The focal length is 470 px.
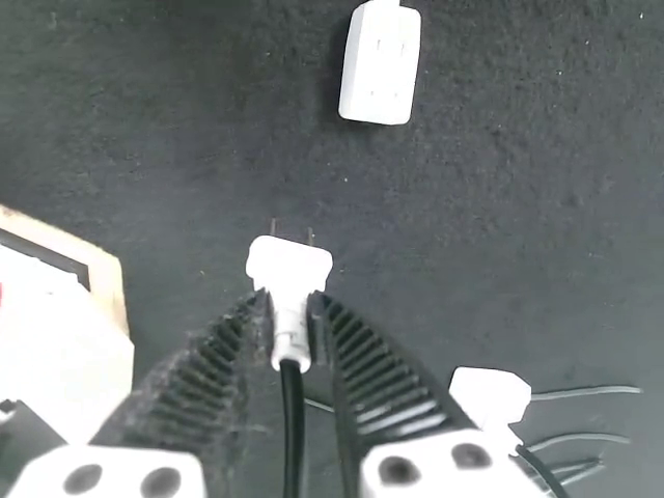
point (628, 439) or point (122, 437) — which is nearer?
point (122, 437)

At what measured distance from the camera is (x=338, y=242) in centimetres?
24.8

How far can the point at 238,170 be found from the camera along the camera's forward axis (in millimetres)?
220

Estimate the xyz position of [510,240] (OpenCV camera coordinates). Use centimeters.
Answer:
(11.3, -0.2, 28.9)

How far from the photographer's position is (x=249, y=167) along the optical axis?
221 millimetres

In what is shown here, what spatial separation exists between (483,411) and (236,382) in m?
0.271

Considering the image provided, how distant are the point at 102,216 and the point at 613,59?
291 millimetres

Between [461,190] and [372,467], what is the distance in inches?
8.43

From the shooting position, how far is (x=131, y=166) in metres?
0.204

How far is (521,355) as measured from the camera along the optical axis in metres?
0.320

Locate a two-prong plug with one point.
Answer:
[288, 265]

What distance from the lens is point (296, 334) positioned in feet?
0.411

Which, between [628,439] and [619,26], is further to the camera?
[628,439]

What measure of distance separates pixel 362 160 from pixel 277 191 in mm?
47

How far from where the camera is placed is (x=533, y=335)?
0.318m

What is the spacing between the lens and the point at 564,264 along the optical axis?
1.016ft

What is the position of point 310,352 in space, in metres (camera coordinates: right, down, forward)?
(-0.004, 0.029, 0.124)

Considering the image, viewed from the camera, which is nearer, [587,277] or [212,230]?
[212,230]
